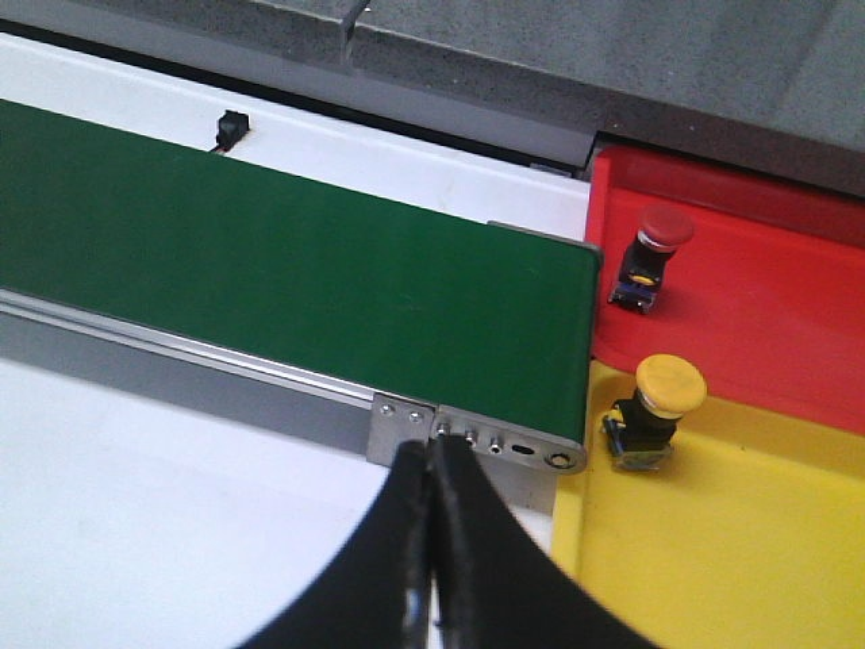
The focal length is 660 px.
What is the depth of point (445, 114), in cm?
60.1
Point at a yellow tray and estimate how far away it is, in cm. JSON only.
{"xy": [734, 546], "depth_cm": 38.3}
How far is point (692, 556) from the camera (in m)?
0.377
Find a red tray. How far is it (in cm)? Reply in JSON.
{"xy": [761, 304], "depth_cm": 51.9}
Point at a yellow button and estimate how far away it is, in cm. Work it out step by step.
Pixel: (671, 384)
Edge pixels: (656, 355), (684, 411)
Span in the image = sqrt((684 - 656)^2 + (411 - 355)^2) = 63 px
Actual span: about 3.6 cm
Depth = focal length * actual span / span in the image = 660 * 3.6 / 63 = 37.7 cm
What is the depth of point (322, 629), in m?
0.063
